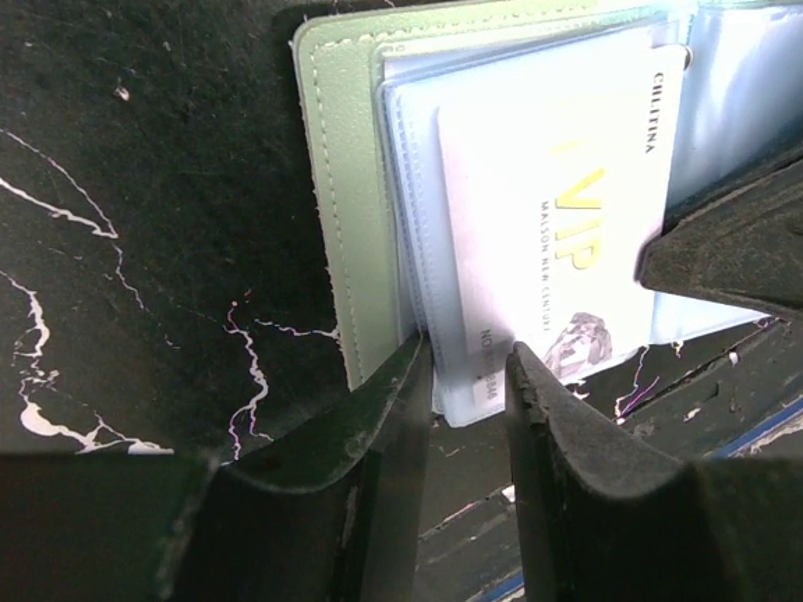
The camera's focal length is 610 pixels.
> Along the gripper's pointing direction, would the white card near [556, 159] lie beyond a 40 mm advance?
nope
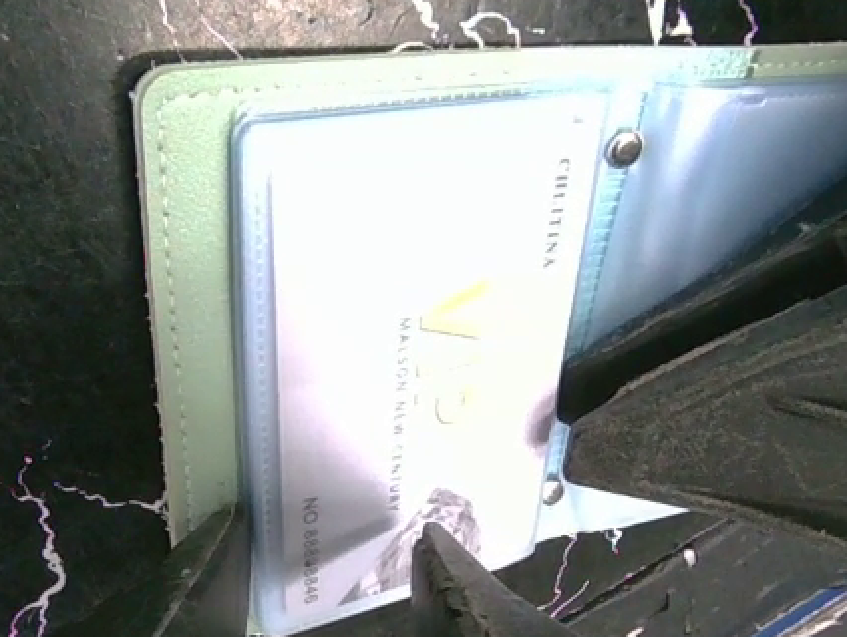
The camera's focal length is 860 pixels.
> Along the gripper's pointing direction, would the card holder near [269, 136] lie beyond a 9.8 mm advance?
yep
